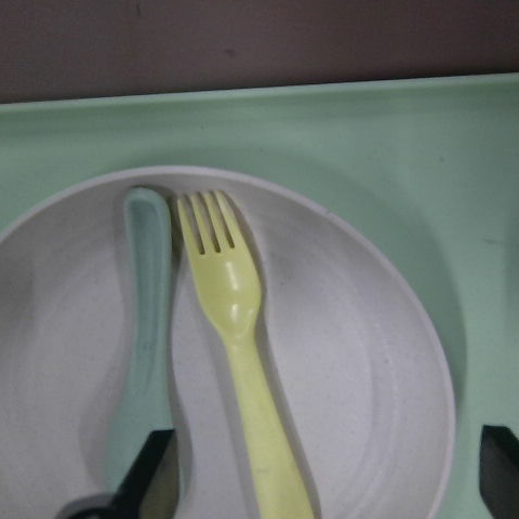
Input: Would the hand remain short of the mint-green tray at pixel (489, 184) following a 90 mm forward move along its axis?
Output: No.
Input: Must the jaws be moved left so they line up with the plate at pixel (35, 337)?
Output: Yes.
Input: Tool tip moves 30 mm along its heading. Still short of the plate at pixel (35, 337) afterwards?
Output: Yes.
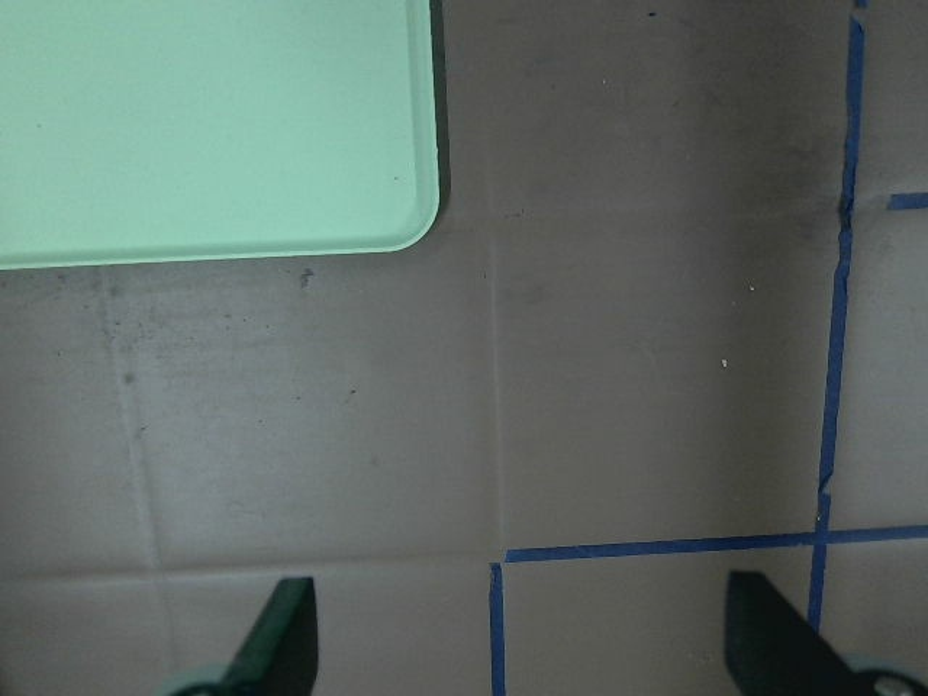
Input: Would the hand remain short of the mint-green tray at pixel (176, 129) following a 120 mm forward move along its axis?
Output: Yes.
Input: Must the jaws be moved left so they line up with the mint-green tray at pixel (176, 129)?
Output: Yes.
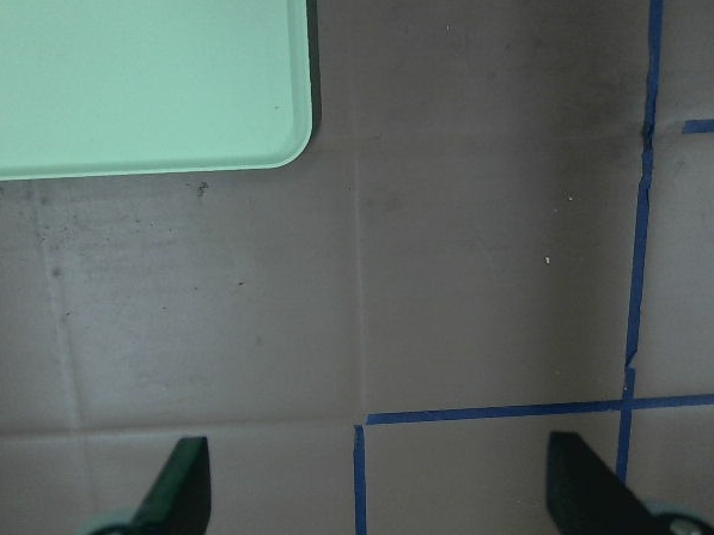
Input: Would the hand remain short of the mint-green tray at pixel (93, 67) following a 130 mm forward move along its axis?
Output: Yes.
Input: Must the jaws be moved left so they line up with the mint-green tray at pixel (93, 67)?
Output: Yes.
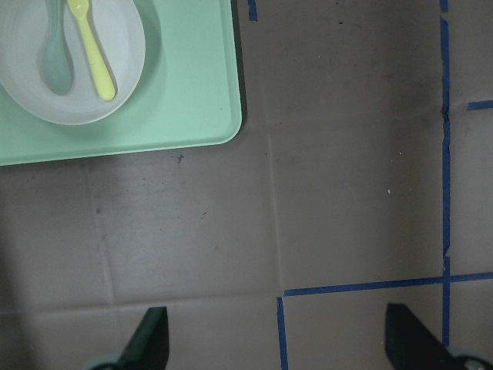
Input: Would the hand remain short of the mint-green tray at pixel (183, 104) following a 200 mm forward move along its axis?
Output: Yes.
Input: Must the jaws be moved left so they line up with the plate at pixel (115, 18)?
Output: Yes.
